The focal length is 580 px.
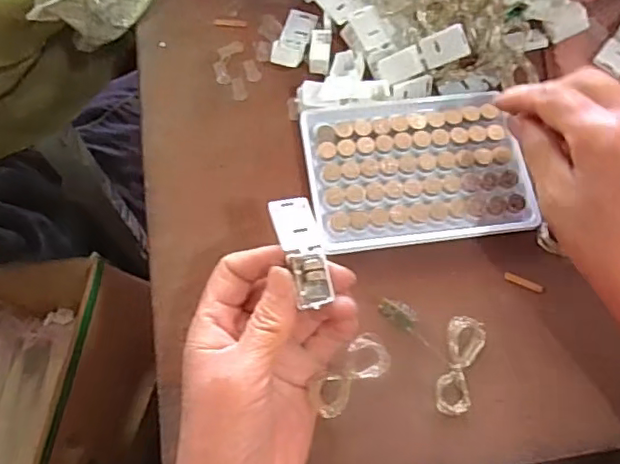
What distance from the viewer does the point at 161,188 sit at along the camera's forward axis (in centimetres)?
35.1

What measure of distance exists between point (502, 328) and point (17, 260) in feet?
2.139

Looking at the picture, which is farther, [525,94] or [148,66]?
[148,66]

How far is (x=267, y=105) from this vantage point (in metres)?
0.377

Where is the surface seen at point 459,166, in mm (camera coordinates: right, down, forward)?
(89, -39, 346)

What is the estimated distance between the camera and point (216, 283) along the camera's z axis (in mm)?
286

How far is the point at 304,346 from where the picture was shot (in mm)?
299

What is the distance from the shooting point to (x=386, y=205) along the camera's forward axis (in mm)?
339

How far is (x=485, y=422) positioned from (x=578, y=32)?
0.260 meters

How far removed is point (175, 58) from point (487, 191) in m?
0.221

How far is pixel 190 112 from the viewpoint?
1.227 ft

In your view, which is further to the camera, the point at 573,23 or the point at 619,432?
the point at 573,23

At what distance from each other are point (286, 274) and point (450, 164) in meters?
0.139

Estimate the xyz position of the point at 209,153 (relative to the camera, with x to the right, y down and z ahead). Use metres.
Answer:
(-0.063, -0.049, 0.363)

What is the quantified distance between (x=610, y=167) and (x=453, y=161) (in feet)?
0.334

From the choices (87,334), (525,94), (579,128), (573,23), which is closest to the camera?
(579,128)

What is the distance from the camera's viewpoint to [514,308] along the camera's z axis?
1.074 ft

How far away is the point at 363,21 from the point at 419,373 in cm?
22.5

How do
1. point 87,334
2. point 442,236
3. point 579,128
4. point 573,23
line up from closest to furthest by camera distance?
point 579,128 < point 442,236 < point 573,23 < point 87,334

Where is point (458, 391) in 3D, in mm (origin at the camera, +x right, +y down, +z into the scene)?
(78, 84, 305)

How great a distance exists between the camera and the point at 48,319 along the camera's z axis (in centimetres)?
75.2

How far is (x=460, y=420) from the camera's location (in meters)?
0.302

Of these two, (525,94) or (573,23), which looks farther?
(573,23)
